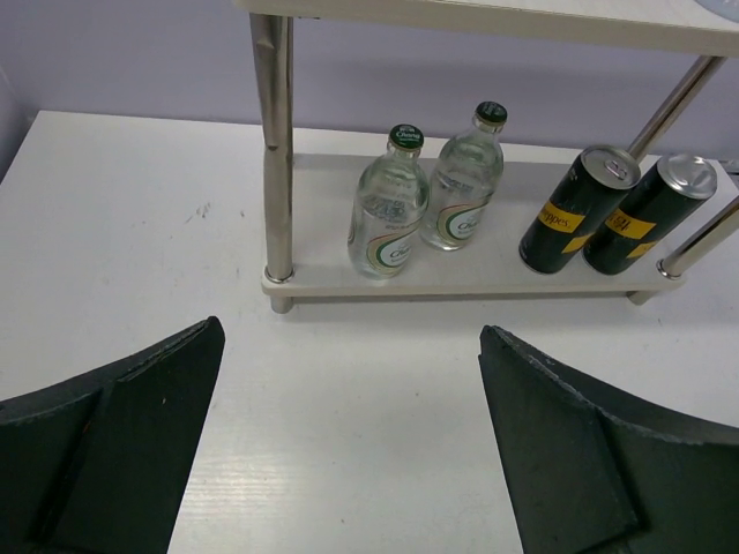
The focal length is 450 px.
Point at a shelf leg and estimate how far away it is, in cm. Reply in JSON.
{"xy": [270, 31], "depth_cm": 24.8}
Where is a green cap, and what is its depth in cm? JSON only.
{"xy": [407, 137], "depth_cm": 34.9}
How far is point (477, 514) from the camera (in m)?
0.421
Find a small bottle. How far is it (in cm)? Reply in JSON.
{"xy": [390, 199], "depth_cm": 37.8}
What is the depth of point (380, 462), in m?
0.435
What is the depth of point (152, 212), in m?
0.558
